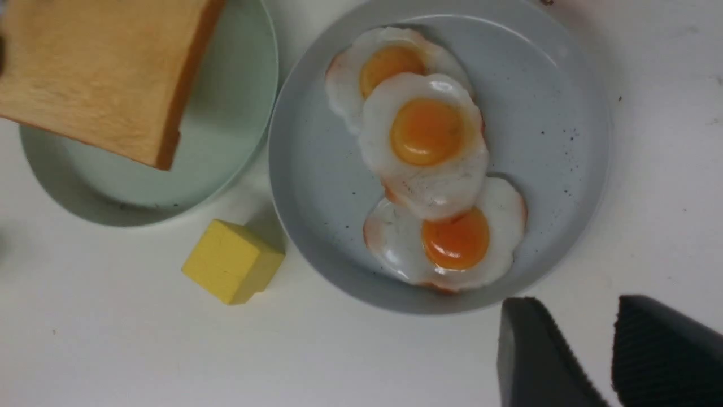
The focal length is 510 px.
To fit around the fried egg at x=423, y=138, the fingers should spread 2.6 inches.
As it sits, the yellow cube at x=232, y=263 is 1.4 inches tall.
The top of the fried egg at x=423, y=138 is 1.0 inches above the table.
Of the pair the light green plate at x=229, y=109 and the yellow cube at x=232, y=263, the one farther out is the light green plate.
